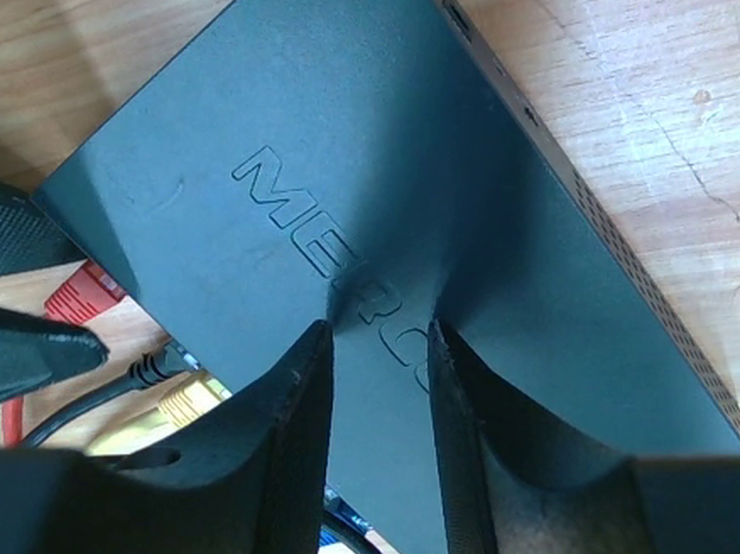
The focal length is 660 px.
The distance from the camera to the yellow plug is 181 mm.
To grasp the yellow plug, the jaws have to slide left.
